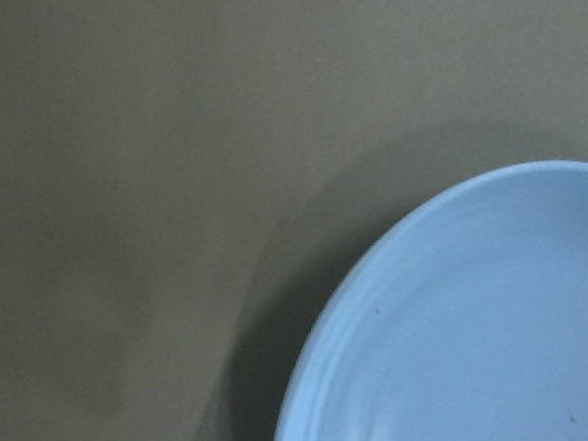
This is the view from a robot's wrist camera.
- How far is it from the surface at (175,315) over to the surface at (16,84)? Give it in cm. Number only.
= 8
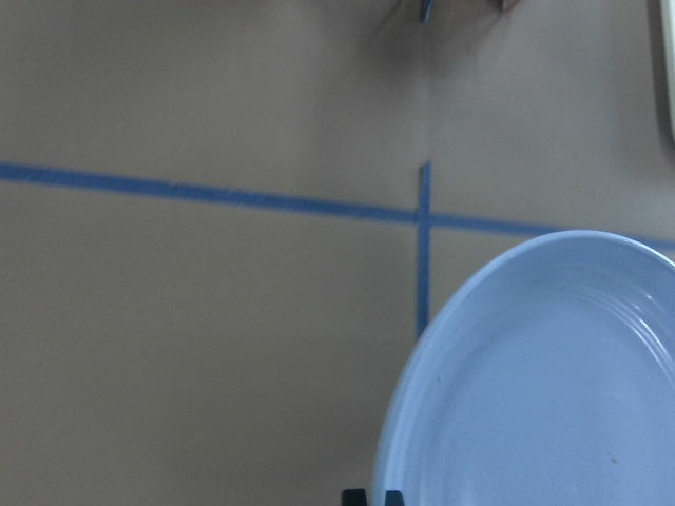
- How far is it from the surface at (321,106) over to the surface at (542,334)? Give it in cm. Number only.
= 21
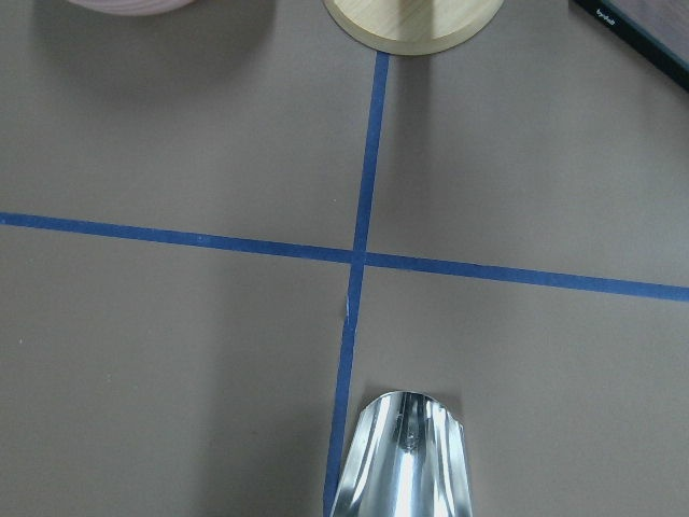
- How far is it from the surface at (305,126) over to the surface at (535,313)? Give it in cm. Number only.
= 22
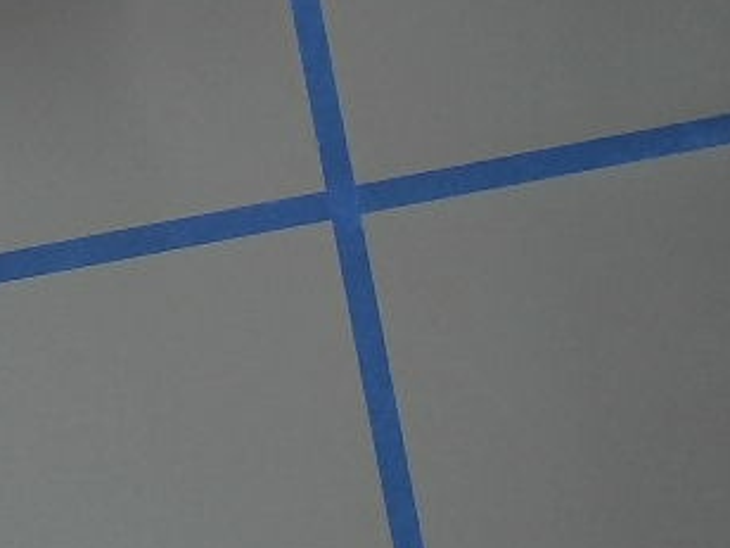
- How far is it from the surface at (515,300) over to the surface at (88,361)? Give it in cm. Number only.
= 14
